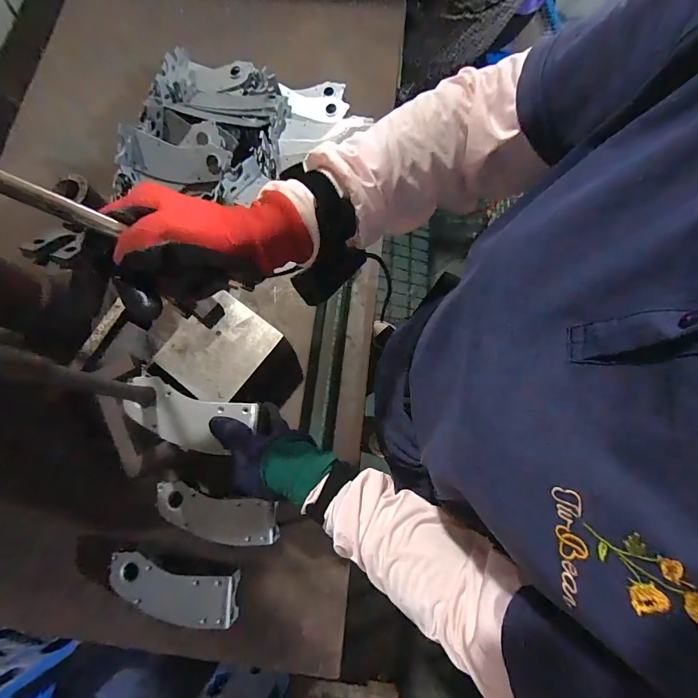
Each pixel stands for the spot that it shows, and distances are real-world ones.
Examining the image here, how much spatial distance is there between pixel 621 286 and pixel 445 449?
5.95 inches

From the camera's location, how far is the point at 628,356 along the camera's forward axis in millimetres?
167

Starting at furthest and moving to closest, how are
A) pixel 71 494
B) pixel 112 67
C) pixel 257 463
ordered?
pixel 112 67 > pixel 71 494 > pixel 257 463

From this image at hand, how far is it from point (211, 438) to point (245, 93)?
0.642 meters

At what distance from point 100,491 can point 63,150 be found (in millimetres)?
650

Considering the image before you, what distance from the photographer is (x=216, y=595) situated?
0.481m

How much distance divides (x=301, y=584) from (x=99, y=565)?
0.976 ft

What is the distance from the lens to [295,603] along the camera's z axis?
51.7 centimetres

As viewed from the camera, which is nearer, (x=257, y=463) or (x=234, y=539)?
(x=257, y=463)

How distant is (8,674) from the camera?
1.934 feet

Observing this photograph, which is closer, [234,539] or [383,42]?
[234,539]

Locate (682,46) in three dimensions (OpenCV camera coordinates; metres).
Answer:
(0.164, -0.149, 0.178)

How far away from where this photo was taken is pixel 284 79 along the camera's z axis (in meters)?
0.952

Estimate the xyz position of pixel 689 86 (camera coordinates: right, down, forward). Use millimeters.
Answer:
(165, -127, 176)

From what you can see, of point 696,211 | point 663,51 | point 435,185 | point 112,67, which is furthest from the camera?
point 112,67

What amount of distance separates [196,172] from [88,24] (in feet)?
1.951

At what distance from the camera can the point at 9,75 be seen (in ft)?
3.825

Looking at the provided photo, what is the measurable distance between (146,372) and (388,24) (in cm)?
98.9

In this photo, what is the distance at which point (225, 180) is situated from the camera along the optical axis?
1.878 feet

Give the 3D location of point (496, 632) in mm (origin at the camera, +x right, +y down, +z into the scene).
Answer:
(105, 203, 259)

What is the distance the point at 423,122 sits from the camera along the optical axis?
28.2 cm

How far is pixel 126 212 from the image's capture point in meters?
0.234

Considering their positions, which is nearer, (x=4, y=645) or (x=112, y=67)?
(x=4, y=645)
